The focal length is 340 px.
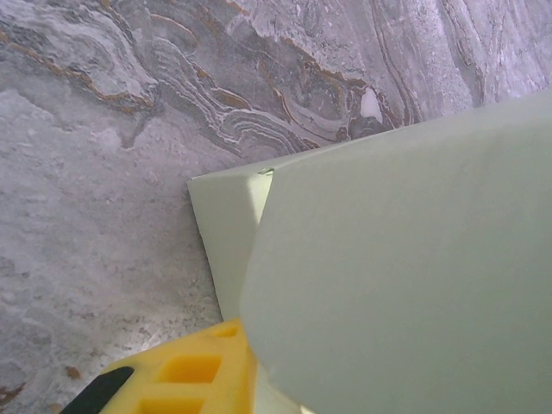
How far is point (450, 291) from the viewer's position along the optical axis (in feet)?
0.173

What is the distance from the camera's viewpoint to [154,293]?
0.102 m

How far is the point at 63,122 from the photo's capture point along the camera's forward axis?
0.087 meters

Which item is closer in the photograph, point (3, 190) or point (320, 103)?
point (3, 190)

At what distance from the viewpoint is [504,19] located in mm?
378

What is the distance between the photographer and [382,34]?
7.76 inches

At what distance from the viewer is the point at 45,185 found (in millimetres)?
84

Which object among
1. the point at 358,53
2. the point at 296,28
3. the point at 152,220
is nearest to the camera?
the point at 152,220

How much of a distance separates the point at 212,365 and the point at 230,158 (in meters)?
0.073

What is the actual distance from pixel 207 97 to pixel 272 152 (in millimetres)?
33

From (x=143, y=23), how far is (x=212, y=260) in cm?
7.7

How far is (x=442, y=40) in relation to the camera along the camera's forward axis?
25.8 centimetres

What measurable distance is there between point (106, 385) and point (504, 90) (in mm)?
451

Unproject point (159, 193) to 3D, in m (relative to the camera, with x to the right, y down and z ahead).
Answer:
(-0.037, -0.004, 0.104)

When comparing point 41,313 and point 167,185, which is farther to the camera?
point 167,185

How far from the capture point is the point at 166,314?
104 mm

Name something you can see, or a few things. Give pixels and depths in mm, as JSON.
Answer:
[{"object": "pale green panel", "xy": [405, 259], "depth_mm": 59}]

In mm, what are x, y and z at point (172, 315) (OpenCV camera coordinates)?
(-34, 34, 106)
